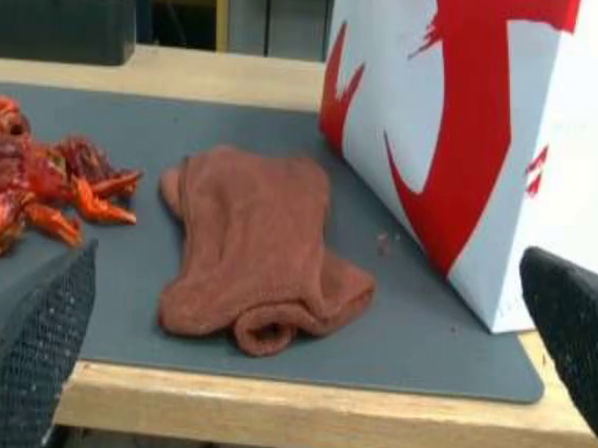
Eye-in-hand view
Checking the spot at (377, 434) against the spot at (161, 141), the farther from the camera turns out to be the spot at (161, 141).
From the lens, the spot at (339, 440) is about 0.257 meters away.
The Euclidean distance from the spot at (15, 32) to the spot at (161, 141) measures 0.352 meters.
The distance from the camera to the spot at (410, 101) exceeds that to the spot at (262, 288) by 0.104 meters.
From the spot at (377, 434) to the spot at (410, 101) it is 0.189 meters.
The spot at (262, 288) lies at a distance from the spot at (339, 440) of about 0.070 meters.
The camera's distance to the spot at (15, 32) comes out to 0.688 meters.
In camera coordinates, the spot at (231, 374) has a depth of 0.256 meters.
